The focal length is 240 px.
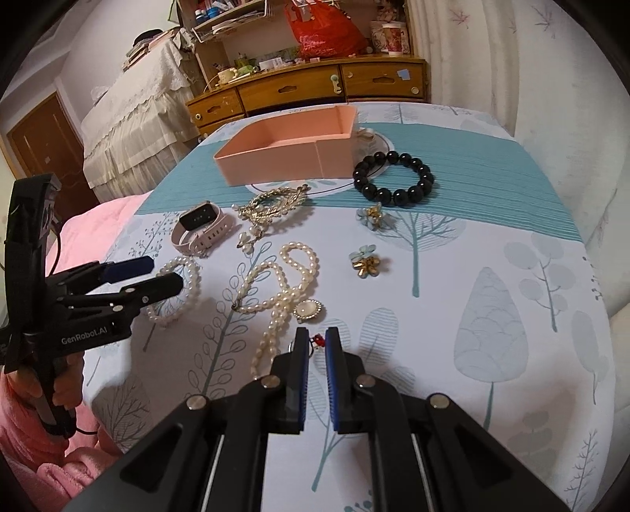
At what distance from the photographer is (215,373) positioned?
0.150 metres

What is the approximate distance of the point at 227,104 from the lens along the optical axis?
93.3 cm

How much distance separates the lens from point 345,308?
6.33 inches

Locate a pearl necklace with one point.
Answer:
[275, 291]

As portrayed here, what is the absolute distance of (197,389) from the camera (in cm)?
14.4

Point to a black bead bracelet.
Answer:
(393, 177)

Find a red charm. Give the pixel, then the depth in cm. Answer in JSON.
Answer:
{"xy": [318, 342], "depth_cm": 14.9}

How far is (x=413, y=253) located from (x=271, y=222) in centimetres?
13.4

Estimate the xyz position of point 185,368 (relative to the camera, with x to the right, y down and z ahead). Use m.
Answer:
(-0.101, 0.075, 0.156)

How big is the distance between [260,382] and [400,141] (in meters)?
0.328

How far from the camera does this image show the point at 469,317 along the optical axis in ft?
0.444

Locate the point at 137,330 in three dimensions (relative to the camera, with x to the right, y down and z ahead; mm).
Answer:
(-179, 59, 188)

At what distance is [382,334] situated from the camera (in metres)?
0.145

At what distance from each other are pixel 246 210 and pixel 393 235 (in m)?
0.147

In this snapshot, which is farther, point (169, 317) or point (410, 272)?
point (169, 317)

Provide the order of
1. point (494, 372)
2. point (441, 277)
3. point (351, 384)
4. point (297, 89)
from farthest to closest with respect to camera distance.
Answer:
point (297, 89) > point (441, 277) > point (494, 372) > point (351, 384)

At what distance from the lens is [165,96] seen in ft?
2.948

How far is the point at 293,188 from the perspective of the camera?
25.8cm

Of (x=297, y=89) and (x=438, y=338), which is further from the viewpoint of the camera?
(x=297, y=89)

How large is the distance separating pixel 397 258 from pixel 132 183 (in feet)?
6.350
